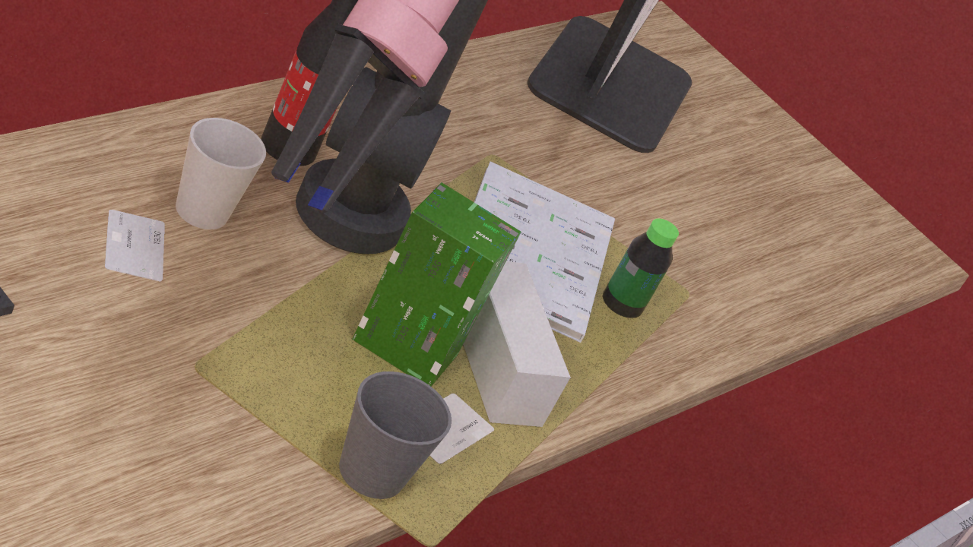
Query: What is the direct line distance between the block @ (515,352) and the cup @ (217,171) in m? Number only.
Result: 0.33
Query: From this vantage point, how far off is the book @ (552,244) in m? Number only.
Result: 2.12
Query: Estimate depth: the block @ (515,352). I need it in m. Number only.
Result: 1.86
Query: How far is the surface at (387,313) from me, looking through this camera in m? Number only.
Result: 1.86
